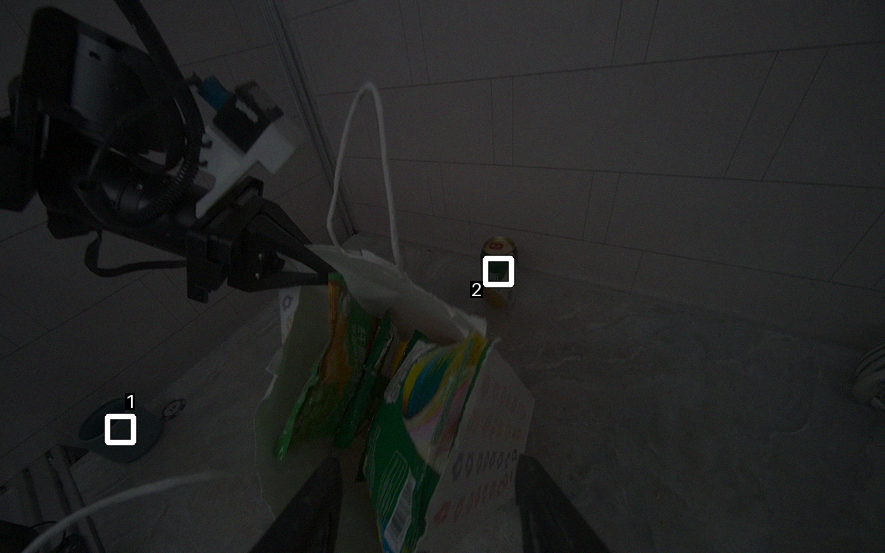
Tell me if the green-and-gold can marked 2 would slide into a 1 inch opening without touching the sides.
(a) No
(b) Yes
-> (a)
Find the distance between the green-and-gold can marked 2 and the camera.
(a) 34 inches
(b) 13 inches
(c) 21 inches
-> (c)
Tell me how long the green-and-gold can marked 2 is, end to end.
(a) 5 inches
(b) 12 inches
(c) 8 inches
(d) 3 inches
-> (a)
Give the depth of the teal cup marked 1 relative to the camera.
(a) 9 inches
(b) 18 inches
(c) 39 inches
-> (b)
